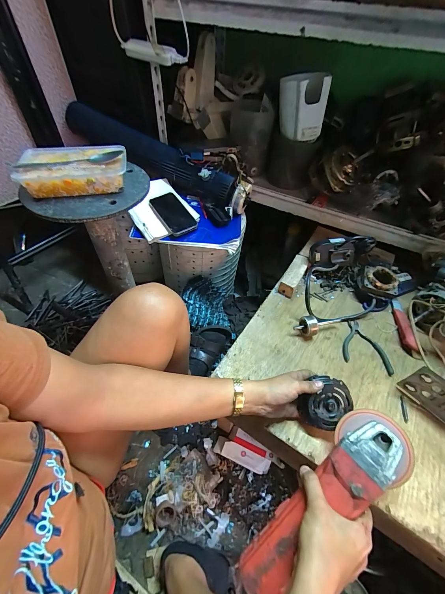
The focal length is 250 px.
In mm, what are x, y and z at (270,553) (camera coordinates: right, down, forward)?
(57, 310, 300)

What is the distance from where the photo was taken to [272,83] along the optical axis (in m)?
0.766

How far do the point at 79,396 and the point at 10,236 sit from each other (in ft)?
3.616

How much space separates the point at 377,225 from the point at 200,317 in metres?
0.565

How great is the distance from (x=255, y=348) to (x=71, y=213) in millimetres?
414

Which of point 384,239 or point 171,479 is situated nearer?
point 171,479

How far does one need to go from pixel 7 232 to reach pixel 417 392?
1437mm

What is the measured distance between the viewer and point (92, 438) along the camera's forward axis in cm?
38.0

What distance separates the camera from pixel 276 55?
59.7cm

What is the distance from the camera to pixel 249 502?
0.616 meters

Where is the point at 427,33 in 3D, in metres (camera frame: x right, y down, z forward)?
(0.357, -0.458, 0.432)

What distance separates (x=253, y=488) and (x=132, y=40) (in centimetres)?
113.2

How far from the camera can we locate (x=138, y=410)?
0.333 m

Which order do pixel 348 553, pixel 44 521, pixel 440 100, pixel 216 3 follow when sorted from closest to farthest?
1. pixel 44 521
2. pixel 348 553
3. pixel 216 3
4. pixel 440 100

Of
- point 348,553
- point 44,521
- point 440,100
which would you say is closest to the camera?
point 44,521

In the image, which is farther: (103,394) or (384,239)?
(384,239)

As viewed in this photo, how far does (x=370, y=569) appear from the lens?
484 mm

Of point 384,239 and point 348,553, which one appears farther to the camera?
point 384,239

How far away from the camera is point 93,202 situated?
41.5 centimetres

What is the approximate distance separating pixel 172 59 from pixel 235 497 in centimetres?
106.3

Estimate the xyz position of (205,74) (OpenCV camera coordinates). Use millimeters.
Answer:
(-53, -691, 773)

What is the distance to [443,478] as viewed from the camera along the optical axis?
1.278ft

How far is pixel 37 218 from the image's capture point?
1042 millimetres
